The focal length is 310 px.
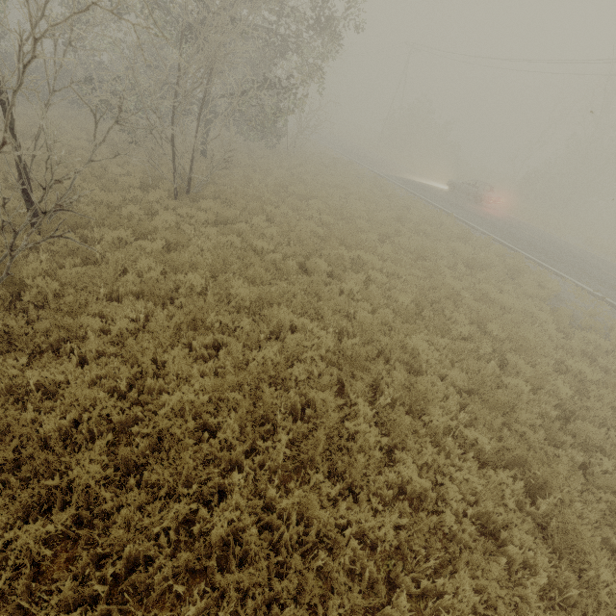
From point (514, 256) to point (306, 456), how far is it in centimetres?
1364

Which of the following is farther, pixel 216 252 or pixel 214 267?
pixel 216 252

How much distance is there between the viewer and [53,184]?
498cm

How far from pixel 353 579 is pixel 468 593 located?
48.4 inches

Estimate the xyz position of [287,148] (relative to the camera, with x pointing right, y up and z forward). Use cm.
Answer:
(-160, 1230, 2378)

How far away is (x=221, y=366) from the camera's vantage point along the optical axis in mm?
5516

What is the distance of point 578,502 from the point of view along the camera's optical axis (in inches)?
179

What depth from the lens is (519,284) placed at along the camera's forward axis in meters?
11.8

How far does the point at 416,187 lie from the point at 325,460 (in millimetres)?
23891

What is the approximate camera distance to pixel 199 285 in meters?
6.80

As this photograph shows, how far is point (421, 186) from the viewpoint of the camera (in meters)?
24.4

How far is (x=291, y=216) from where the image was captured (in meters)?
11.4

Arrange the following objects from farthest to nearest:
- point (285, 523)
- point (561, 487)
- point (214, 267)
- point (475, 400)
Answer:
point (214, 267)
point (475, 400)
point (561, 487)
point (285, 523)

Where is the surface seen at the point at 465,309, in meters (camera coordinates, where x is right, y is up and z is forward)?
(4.62, -0.04, 9.05)

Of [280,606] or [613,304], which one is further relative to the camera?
[613,304]

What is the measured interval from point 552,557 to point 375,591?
8.75ft

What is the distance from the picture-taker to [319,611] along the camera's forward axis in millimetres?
2912

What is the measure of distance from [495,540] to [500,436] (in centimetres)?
189

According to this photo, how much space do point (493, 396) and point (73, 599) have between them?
6.86 m

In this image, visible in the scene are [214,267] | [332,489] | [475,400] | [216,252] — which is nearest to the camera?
[332,489]

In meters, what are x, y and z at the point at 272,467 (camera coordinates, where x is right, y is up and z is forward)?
(-0.49, -2.21, 4.28)

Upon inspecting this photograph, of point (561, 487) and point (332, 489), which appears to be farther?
point (561, 487)
